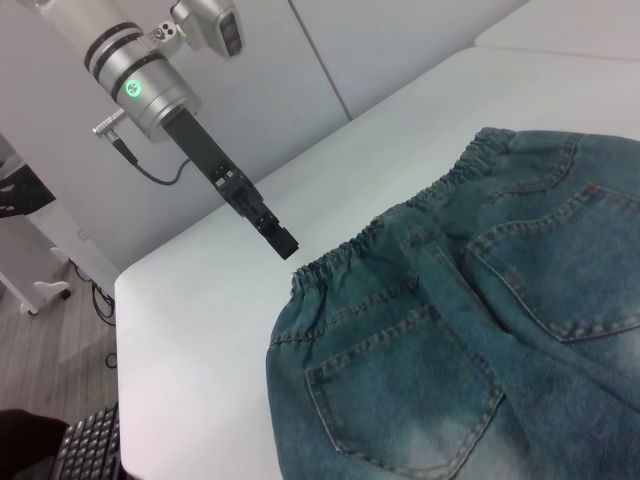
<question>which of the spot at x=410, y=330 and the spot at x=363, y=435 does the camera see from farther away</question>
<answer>The spot at x=410, y=330</answer>
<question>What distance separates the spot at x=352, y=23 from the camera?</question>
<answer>81.1 centimeters</answer>
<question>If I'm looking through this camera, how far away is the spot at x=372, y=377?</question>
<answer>41.0 centimeters</answer>
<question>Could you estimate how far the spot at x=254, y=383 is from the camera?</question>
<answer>47.3 centimeters</answer>
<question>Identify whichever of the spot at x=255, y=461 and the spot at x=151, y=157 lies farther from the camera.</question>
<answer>The spot at x=151, y=157</answer>
